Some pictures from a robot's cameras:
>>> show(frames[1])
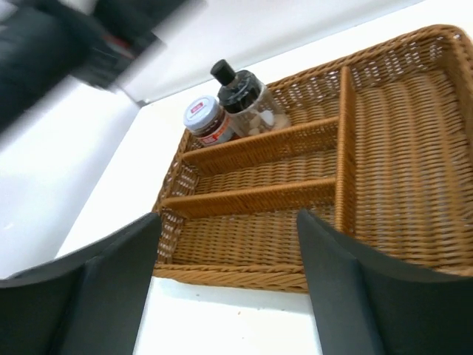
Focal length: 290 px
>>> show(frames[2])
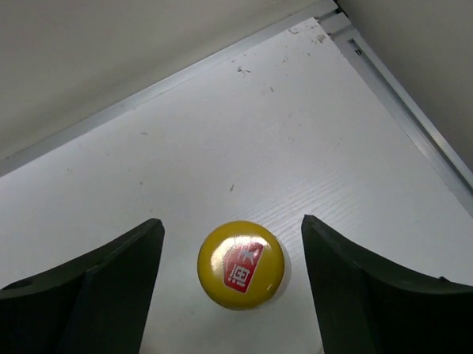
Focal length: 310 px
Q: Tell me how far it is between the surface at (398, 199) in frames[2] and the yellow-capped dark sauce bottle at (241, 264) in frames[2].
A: about 0.250 m
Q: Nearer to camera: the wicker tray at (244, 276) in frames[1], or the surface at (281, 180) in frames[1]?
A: the wicker tray at (244, 276) in frames[1]
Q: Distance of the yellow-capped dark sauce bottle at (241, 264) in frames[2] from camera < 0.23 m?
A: yep
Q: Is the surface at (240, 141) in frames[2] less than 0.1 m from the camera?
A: nope
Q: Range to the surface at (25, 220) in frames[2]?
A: about 0.329 m
